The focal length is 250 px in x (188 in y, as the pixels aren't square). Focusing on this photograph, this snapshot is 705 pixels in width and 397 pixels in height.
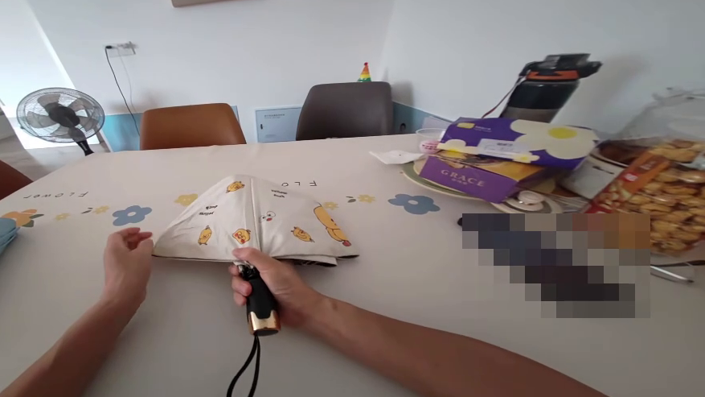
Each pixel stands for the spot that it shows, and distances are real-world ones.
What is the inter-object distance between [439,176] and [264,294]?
434 mm

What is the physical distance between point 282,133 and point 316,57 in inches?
26.21

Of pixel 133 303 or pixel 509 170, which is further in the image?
pixel 509 170

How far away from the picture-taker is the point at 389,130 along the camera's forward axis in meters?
1.402

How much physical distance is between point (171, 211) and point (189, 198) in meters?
0.062

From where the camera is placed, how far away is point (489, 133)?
54.4 centimetres

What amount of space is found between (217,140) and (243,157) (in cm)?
37.2

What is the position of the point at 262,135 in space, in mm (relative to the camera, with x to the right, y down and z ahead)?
(-619, -616, 1732)

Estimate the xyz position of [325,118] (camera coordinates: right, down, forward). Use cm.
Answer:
(-12.0, -54.0, 129.8)

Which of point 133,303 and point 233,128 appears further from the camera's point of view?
point 233,128

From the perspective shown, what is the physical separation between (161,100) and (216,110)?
2.805 ft

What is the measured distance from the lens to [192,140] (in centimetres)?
85.5

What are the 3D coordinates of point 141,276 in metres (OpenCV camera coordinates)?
(-0.231, 0.125, 0.234)

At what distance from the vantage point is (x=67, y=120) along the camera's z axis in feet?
2.893

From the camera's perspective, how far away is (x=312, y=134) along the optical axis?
1330 millimetres

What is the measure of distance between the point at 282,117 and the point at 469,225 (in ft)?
4.940

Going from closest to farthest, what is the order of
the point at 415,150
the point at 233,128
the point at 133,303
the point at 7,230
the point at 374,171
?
the point at 133,303
the point at 7,230
the point at 374,171
the point at 415,150
the point at 233,128

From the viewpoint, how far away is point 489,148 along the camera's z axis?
54.9cm

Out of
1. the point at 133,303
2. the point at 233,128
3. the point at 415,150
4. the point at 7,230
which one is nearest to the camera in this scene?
the point at 133,303

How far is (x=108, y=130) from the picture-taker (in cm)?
120.5

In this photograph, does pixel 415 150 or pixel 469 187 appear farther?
pixel 415 150

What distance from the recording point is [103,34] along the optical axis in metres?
0.859

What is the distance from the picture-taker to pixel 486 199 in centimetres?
55.5
